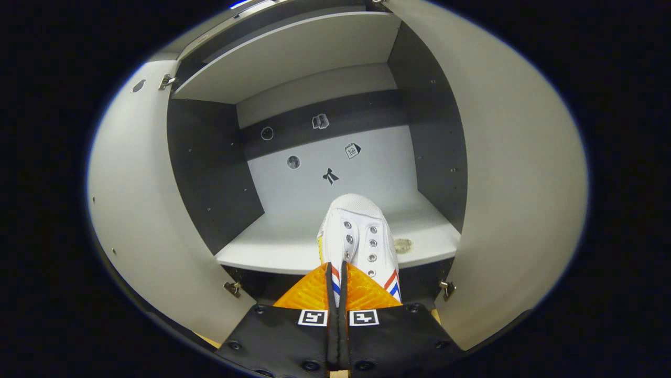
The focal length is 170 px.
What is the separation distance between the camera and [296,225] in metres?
0.40

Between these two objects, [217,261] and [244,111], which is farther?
[244,111]

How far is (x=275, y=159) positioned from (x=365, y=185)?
10.90 inches

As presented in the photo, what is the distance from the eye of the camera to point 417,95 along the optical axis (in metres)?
0.25

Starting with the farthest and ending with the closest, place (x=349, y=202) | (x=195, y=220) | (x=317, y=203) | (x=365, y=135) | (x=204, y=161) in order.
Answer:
1. (x=317, y=203)
2. (x=365, y=135)
3. (x=204, y=161)
4. (x=195, y=220)
5. (x=349, y=202)

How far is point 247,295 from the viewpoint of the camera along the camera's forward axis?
0.31 meters

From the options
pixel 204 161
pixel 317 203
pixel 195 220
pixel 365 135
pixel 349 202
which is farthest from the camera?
pixel 317 203

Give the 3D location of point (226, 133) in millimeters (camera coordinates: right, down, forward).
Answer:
(-322, -198, 382)

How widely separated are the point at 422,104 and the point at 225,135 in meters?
0.50

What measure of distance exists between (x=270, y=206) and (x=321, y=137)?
0.979 ft

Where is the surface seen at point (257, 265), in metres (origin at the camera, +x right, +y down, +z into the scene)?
(-0.142, 0.145, 0.248)

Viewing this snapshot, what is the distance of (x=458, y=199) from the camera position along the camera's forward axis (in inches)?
8.15

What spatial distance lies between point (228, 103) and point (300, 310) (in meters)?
0.59

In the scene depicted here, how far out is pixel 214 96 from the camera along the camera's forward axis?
0.933 ft

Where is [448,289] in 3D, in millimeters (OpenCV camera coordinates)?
(187, 183, 190)

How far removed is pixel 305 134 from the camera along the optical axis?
1.417 feet

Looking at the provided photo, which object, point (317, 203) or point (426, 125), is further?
point (317, 203)

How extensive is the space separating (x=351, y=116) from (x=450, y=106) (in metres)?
0.29

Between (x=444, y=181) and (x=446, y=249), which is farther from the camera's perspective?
(x=444, y=181)

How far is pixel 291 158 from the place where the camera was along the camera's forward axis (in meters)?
0.46

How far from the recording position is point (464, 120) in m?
0.12

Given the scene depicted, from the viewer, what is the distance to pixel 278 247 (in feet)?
1.00

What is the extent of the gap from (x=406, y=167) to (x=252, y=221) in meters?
0.48
